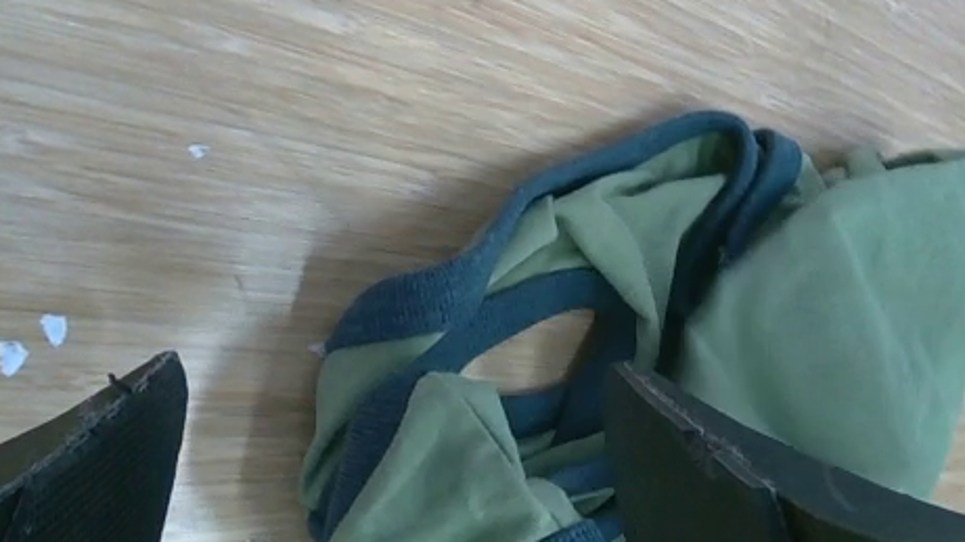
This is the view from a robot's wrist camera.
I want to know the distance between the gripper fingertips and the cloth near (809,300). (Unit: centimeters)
19
